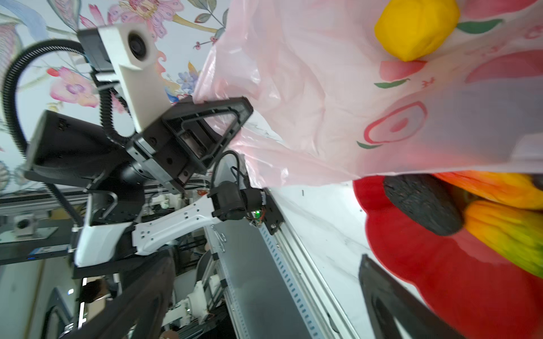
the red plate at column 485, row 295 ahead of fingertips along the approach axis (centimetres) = 5.7
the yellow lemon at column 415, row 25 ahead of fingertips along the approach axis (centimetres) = 17.9
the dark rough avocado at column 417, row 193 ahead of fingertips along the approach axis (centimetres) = 11.8
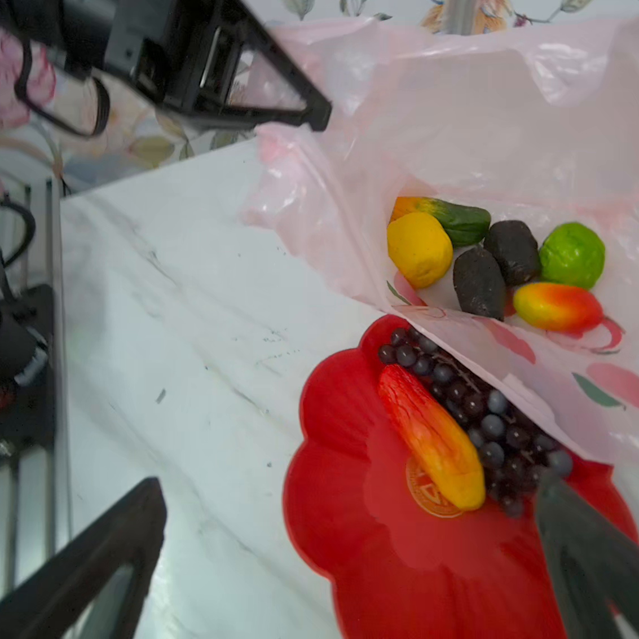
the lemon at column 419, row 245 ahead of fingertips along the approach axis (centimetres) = 31.2
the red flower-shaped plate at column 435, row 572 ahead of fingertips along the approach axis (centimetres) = 10.5
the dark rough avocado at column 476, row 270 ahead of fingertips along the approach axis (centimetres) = 29.6
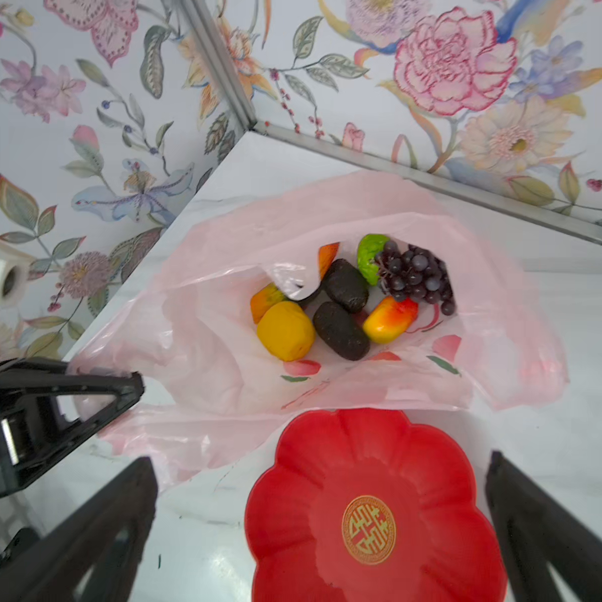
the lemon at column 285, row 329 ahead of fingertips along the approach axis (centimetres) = 30.6
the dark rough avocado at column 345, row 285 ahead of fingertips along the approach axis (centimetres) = 35.1
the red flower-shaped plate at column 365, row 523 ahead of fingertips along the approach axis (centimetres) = 16.7
